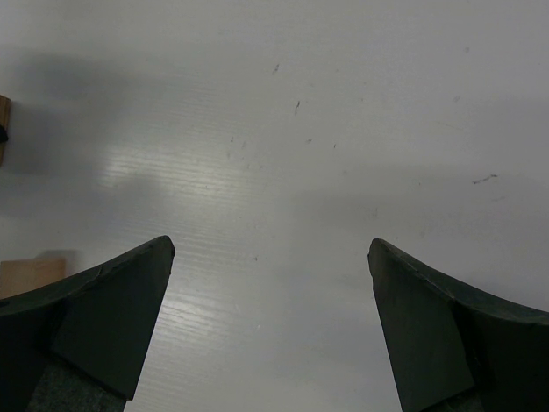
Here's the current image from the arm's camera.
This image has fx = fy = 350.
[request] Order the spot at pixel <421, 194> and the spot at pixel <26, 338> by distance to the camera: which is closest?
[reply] the spot at pixel <26, 338>
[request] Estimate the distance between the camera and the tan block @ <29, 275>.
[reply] 253 mm
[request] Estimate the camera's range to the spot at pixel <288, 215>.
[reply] 263 mm
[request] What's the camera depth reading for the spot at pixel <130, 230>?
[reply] 277 mm
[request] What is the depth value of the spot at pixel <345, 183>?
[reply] 260 mm
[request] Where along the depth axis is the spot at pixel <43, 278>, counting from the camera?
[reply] 259 mm
